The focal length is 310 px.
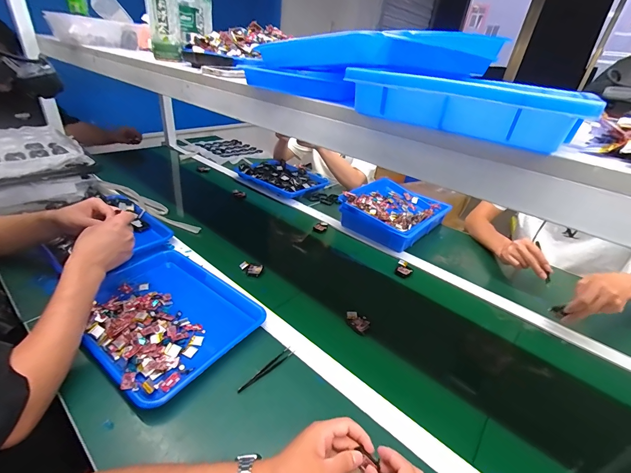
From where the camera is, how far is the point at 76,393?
0.449 meters

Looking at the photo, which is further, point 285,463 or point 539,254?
point 539,254

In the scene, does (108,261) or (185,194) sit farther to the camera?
(185,194)

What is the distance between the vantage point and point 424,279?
80.3 centimetres

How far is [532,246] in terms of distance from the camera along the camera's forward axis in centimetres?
74.7

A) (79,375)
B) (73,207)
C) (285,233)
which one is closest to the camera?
(79,375)

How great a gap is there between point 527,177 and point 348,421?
343mm

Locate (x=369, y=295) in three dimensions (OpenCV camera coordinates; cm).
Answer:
(22.4, 24.5, 127.4)

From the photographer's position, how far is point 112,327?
0.525 m

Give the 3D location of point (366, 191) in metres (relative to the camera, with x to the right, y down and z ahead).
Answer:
(0.171, -0.150, 1.032)

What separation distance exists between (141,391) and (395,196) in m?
0.895

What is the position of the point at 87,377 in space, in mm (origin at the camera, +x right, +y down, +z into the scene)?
(-353, 218, 475)

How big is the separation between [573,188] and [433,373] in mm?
1085

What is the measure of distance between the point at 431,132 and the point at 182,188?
54.59 inches

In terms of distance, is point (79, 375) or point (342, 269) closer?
point (79, 375)

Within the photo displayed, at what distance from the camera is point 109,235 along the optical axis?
0.506 m

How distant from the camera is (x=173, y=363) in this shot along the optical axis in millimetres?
500

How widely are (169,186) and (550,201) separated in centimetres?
149.3

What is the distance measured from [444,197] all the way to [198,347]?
2.289m

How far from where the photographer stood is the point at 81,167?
89.6 cm

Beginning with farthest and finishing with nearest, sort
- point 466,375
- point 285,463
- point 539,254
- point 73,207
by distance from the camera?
point 466,375 > point 539,254 > point 73,207 > point 285,463

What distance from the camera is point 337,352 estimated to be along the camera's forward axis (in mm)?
802

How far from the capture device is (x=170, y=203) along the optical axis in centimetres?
151.0
